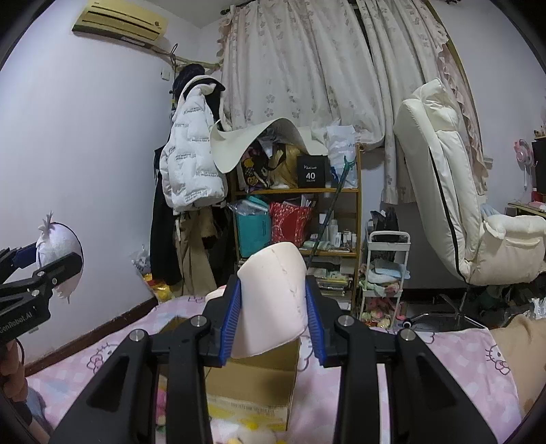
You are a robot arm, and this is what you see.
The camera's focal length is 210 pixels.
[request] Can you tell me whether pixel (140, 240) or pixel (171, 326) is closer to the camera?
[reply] pixel (171, 326)
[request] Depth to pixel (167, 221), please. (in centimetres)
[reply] It's 108.7 cm away.
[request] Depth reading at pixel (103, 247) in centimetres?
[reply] It's 94.7 cm away.
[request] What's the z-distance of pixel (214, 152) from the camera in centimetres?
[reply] That's 96.6 cm.
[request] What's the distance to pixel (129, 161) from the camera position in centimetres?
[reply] 108.1 cm.
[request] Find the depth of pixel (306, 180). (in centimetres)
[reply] Maybe 104.4 cm.
